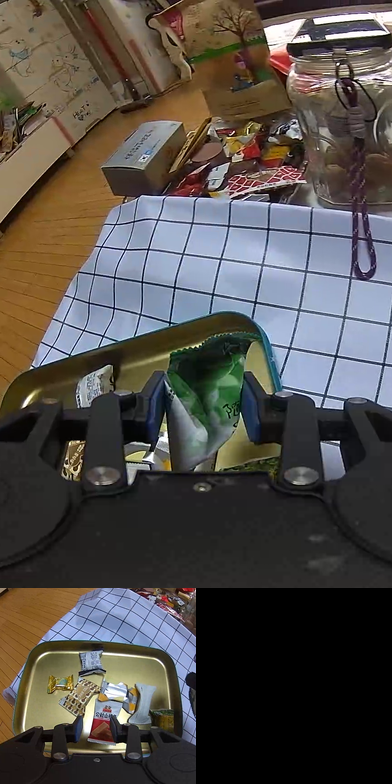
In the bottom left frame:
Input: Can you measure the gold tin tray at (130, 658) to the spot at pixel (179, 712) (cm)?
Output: 15.4
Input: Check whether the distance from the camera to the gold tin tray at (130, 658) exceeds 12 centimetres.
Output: Yes.
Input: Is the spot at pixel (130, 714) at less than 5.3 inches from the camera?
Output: No.
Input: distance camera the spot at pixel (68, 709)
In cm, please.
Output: 21.4
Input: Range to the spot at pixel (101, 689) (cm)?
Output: 22.2
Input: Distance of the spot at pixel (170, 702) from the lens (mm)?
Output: 237
